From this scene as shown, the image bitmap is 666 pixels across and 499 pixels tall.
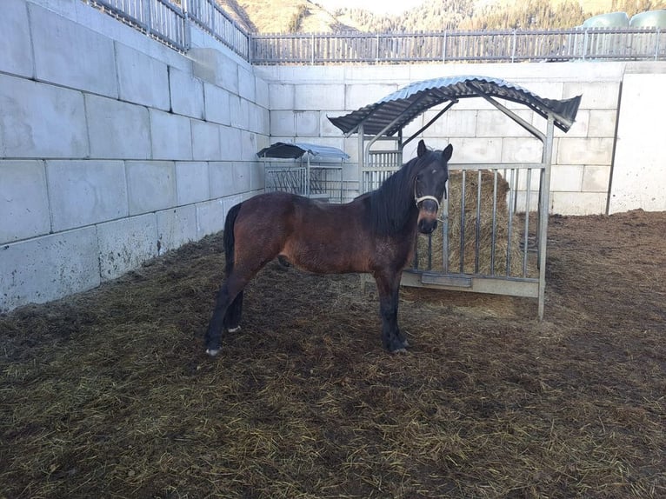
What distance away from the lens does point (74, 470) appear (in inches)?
81.0

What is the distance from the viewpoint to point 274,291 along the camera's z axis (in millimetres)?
5086

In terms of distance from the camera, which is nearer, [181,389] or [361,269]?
[181,389]

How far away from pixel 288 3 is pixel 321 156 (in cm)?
1744

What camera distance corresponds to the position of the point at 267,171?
35.1ft

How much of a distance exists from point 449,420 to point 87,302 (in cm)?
381

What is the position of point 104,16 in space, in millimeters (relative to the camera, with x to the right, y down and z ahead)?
(-2882, -2948, 5246)

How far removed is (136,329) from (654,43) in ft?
44.4

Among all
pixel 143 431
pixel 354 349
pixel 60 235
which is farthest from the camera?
pixel 60 235

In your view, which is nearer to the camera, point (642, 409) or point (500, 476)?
point (500, 476)

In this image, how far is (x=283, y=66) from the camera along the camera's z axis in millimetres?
11125

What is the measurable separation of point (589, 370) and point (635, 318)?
159cm

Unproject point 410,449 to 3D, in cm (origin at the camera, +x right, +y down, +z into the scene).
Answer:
(42, 108, 225)

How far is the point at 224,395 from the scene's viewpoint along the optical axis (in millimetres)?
2760

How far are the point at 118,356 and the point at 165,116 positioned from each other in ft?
14.0

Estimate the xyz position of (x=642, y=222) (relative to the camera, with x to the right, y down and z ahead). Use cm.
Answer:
(719, -64, 966)

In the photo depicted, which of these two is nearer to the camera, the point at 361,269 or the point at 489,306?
the point at 361,269

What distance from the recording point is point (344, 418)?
8.29ft

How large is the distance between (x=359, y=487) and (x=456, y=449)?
1.97 ft

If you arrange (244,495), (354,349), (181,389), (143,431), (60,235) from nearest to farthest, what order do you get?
(244,495), (143,431), (181,389), (354,349), (60,235)

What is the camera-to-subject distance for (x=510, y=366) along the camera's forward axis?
324cm

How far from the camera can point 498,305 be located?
4.71m

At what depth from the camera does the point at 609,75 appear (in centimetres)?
1045
